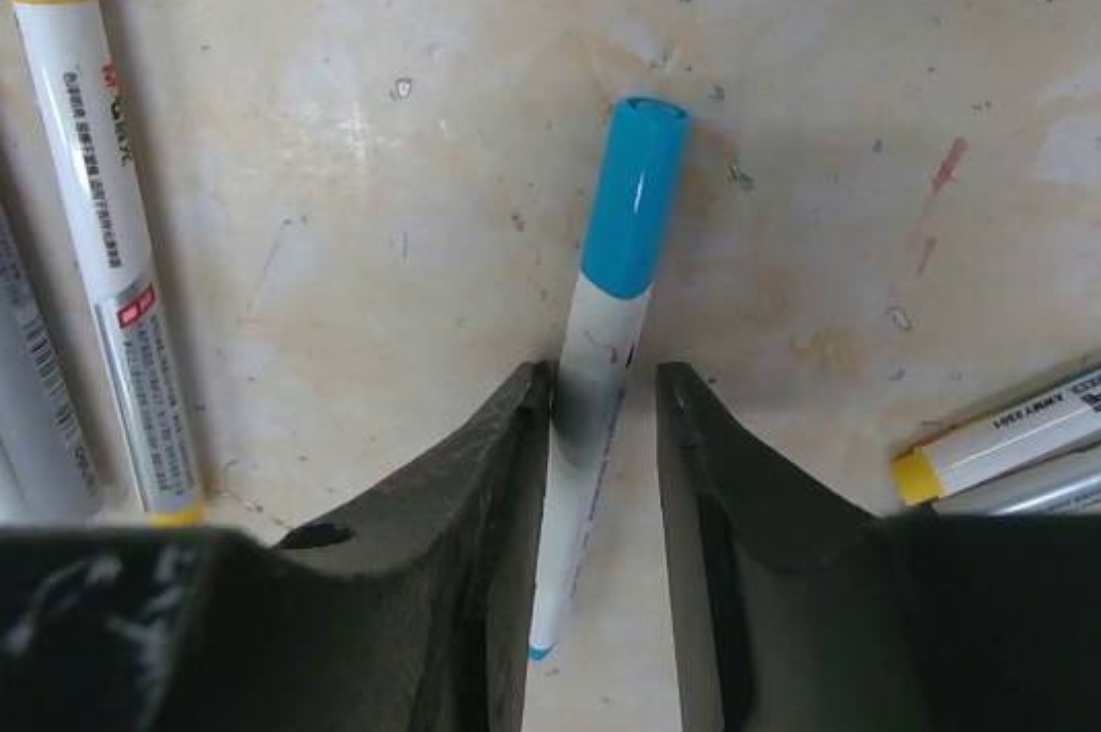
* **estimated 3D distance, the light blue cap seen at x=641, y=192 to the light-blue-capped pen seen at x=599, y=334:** 3 cm
